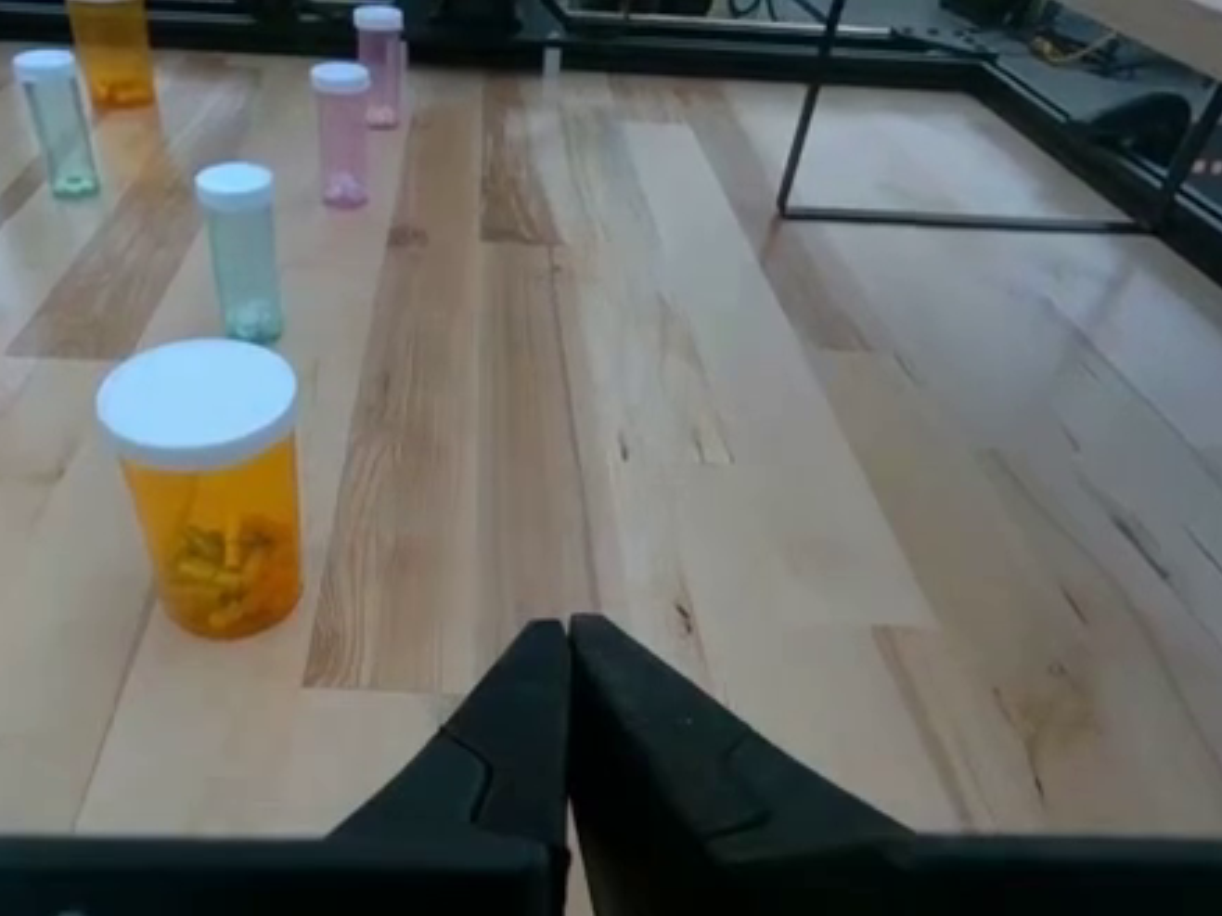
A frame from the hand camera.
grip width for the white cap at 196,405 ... 4.4 centimeters.
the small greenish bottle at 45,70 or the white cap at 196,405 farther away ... The small greenish bottle.
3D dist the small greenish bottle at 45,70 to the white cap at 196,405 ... 29.2 centimeters.
